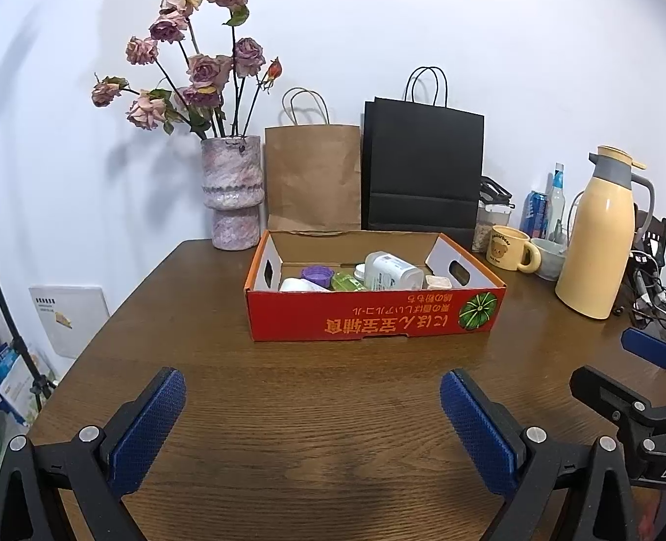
Q: how far away is the surface at column 410, row 296 from the camera in this shot
(in cm) Roughly is fine. Use a full sentence.
A: From where the picture was taken, the surface at column 410, row 296 is about 33 cm away.
Q: How far is the purple lid at column 318, row 275 from where the picture was taken in cm? Roughly is fine. Use a full sentence.
A: The distance between the camera and the purple lid at column 318, row 275 comes out to 46 cm.
Q: Of the black bag at column 422, row 166 and the white bottle at column 390, row 271, which is a longer way from the camera? Use a full sentence.
A: Of the black bag at column 422, row 166 and the white bottle at column 390, row 271, the camera is farther from the black bag.
Q: What's the depth of the red cardboard box at column 373, row 320 in this frame in cm? Roughly is fine. Use a full sentence.
A: The estimated depth of the red cardboard box at column 373, row 320 from the camera is 35 cm.
Q: How much further from the camera does the brown paper bag at column 312, row 176 appear to be than the green container at column 347, row 281 in cm? Roughly is fine. Use a full sentence.
A: The brown paper bag at column 312, row 176 is more remote from the camera than the green container at column 347, row 281 by 18 cm.
Q: Is the surface at column 399, row 515 further away from the camera than the surface at column 537, row 268? Return a boolean.
A: False
Q: what is distance of the surface at column 157, row 269 to the camera
(in cm) Roughly is fine. Use a full sentence.
A: In camera coordinates, the surface at column 157, row 269 has a depth of 52 cm.
